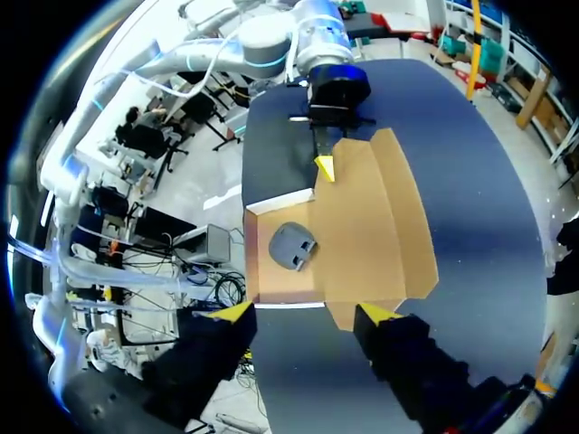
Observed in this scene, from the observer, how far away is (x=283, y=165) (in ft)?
1.388

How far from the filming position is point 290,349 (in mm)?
308

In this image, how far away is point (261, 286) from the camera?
359 millimetres

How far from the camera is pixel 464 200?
0.262 m

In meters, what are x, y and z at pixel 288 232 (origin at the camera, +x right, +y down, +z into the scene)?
(-0.026, 0.002, 0.347)

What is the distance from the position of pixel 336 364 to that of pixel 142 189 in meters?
3.482

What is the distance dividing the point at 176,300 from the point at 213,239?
1.705 ft

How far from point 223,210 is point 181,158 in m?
1.620

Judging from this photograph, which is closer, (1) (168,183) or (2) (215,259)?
(2) (215,259)

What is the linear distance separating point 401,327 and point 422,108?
522 mm

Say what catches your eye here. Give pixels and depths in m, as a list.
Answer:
- stand (293, 246): 0.336 m

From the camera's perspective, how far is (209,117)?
2228 millimetres

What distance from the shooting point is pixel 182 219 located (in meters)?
1.783

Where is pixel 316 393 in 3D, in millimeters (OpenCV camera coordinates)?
(26, 311, 264)

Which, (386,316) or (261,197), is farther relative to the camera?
(261,197)

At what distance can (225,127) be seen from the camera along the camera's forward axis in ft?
6.436

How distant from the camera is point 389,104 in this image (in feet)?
1.217

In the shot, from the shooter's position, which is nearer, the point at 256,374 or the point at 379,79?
the point at 256,374
